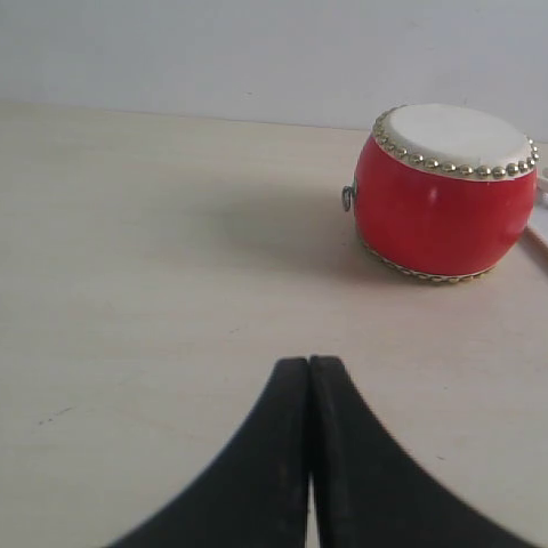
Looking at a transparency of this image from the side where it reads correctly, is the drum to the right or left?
Right

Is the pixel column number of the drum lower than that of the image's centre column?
No

